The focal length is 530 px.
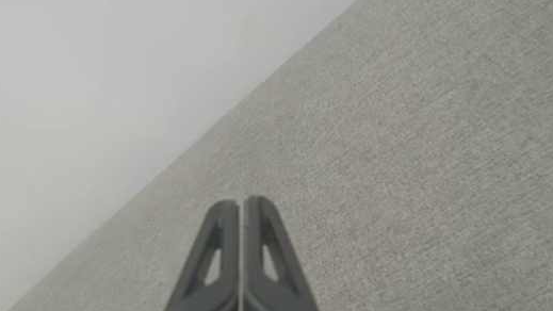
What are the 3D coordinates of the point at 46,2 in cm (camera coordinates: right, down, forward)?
(-24.6, -16.4, 53.4)

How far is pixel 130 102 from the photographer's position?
61.8 centimetres

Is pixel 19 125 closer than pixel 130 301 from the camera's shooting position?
No

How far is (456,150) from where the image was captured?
9.55 inches

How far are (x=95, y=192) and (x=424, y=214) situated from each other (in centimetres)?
54.0

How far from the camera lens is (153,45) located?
22.96 inches

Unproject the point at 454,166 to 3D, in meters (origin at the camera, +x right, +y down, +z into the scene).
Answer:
(0.077, 0.004, 0.238)

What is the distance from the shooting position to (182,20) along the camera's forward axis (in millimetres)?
574

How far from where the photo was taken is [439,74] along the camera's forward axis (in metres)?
0.28

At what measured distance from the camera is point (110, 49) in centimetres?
57.7

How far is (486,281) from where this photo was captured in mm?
199

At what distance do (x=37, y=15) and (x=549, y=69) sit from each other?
497 millimetres

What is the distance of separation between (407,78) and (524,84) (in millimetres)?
70

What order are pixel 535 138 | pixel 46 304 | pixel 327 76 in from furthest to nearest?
1. pixel 46 304
2. pixel 327 76
3. pixel 535 138

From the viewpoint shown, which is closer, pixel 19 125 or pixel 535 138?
pixel 535 138

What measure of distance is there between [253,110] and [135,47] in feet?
0.77

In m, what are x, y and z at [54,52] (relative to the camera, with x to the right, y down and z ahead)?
(-0.249, -0.115, 0.566)

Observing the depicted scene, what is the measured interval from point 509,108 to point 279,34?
39.8 cm

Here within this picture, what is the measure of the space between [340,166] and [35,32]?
1.375 feet

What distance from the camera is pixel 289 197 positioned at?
304 millimetres

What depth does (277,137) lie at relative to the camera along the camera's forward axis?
1.175 ft

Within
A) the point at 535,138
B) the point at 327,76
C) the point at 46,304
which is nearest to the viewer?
the point at 535,138

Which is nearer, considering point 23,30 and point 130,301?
point 130,301
